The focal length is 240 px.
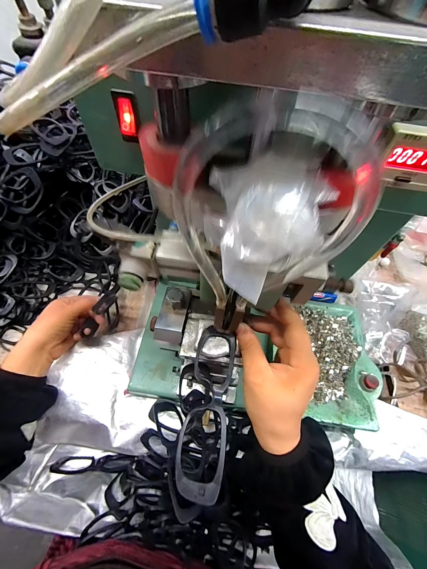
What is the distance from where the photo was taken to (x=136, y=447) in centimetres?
38.1

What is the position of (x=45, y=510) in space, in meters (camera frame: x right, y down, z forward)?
(-0.260, 0.349, 0.374)

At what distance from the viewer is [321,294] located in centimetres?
44.4

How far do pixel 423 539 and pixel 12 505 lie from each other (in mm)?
1413

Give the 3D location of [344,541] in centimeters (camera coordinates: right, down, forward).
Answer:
(12.3, 24.0, 22.6)

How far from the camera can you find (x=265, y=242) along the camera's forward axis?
4.59 inches

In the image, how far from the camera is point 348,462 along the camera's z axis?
38.9 cm

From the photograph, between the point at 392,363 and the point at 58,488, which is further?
the point at 392,363

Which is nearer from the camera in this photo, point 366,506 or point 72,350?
point 72,350

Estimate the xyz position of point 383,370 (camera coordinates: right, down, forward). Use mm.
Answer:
(337, 171, 480)

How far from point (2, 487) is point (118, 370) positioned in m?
0.231

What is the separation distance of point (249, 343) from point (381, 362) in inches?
15.17

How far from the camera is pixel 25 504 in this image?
1.234 ft

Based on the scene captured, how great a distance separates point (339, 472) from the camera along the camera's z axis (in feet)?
1.951

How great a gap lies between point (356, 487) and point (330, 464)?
55.6 cm

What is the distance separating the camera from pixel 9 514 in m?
0.362

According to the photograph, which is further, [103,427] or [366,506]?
[366,506]

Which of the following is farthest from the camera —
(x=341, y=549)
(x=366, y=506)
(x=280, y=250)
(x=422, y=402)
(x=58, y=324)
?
(x=366, y=506)

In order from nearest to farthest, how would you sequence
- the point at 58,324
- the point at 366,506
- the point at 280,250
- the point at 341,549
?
the point at 280,250 < the point at 341,549 < the point at 58,324 < the point at 366,506

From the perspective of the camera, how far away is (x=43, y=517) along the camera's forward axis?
14.43 inches

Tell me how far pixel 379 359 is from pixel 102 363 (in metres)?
0.527

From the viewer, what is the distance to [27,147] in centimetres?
41.5

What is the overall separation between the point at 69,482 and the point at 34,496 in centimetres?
4.8
